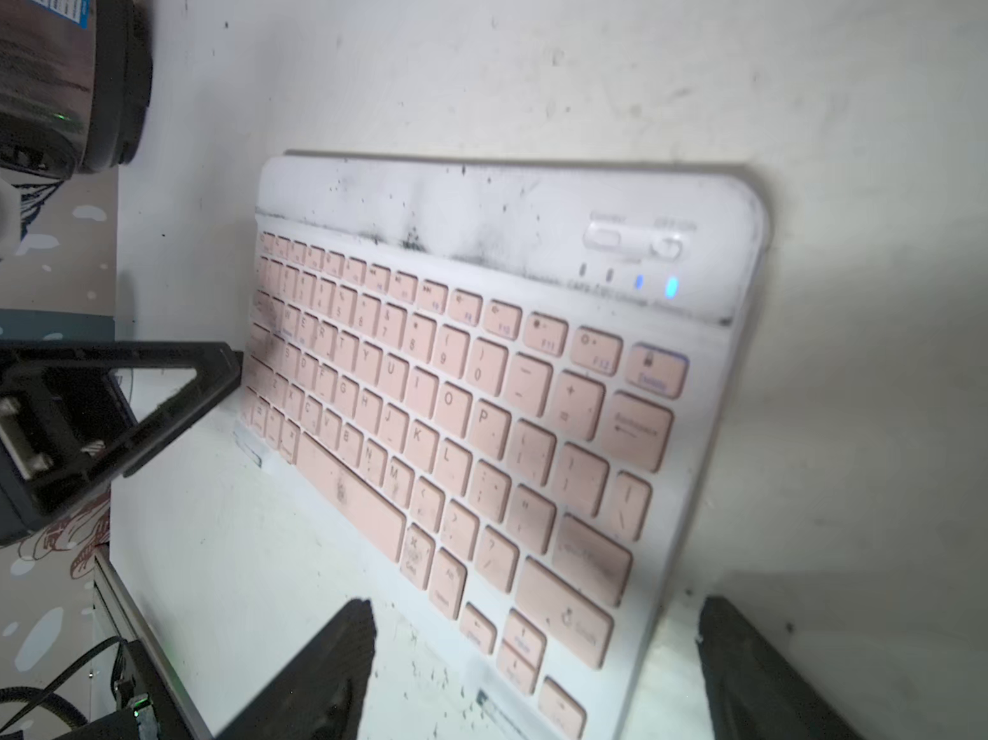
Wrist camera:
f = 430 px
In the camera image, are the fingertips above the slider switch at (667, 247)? No.
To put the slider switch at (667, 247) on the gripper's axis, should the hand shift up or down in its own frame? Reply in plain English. The gripper should go up.
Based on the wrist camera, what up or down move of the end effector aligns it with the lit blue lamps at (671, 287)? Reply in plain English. It's 6.0 centimeters up.
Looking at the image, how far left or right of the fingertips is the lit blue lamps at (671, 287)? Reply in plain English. Roughly 3.1 centimeters right.
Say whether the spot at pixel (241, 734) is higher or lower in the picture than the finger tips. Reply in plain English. The spot at pixel (241, 734) is lower in the picture.
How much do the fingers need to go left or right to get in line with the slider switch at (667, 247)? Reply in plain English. Roughly 3.0 centimeters right.
